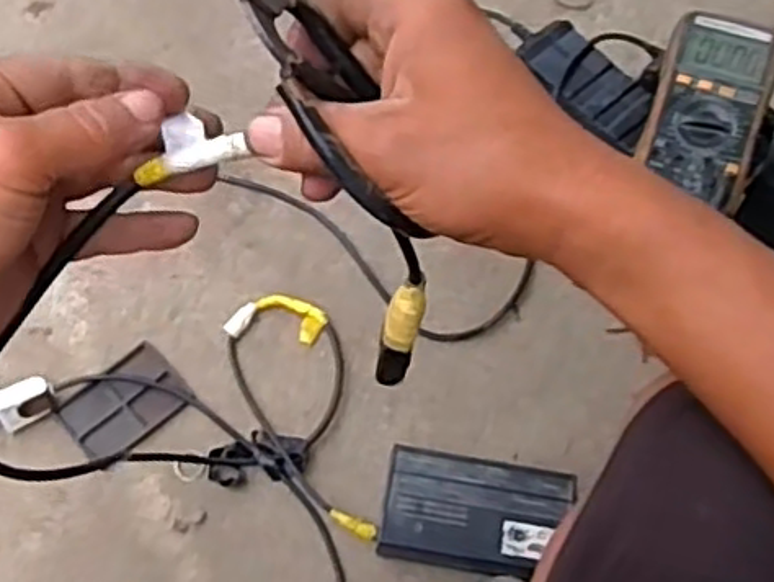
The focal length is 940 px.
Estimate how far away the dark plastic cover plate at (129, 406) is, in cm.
78.6
